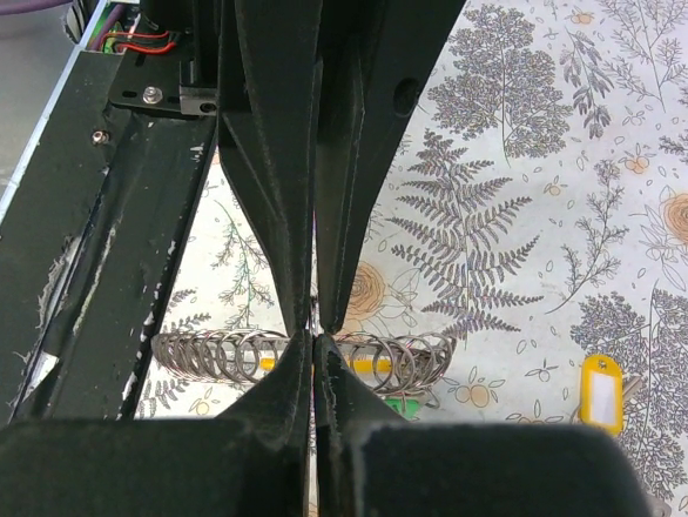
Measured left/right from the fingertips, the yellow-tagged key at (600, 373) sits seventeen centimetres to the right.
